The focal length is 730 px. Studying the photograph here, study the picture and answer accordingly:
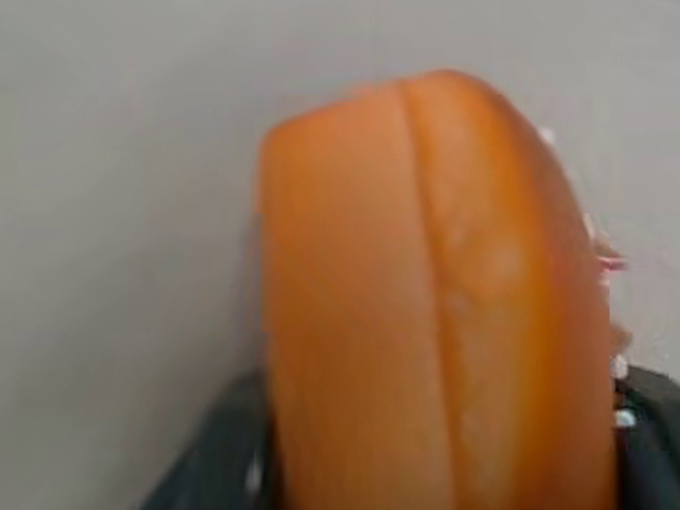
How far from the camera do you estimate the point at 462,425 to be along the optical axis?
2.39 inches

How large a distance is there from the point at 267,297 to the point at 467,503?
29 millimetres

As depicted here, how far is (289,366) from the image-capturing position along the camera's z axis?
0.070m

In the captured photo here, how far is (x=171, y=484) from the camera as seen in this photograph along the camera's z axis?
0.209 ft

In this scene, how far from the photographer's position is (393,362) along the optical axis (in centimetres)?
6.4

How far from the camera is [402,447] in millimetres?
62

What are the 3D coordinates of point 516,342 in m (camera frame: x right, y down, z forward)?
(0.015, 0.008, 0.062)

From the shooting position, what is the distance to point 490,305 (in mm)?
64

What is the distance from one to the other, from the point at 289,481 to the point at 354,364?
1.3 centimetres

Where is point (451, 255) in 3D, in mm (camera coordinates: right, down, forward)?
(10, 0, 66)

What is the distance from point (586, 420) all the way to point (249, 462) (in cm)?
3.0

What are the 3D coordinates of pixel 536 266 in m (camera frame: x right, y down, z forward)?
(0.018, 0.001, 0.065)

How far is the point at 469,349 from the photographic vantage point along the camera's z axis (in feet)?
0.204

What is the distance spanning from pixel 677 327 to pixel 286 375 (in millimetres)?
81

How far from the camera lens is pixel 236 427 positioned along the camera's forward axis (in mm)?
70

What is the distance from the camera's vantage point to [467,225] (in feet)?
0.221

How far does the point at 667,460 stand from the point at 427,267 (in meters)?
0.027
